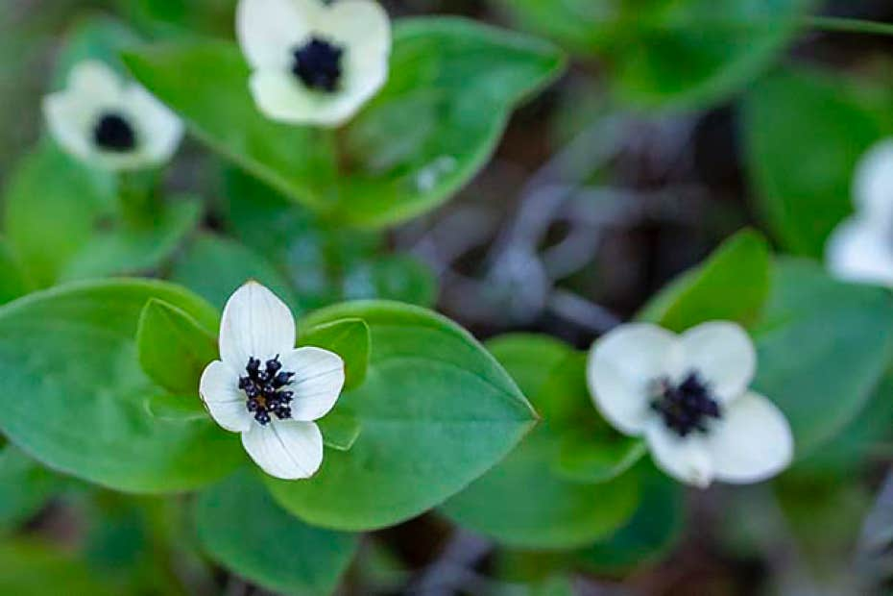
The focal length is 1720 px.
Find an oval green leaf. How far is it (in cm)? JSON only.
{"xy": [411, 423], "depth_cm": 15.8}
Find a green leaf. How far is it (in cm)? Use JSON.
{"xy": [382, 137], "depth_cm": 18.9}
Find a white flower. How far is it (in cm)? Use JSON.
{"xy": [690, 402], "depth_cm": 16.7}
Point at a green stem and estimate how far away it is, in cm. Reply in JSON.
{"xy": [139, 198], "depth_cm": 18.5}
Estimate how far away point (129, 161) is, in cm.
17.9
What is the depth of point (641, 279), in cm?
23.5
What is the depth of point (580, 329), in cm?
22.3
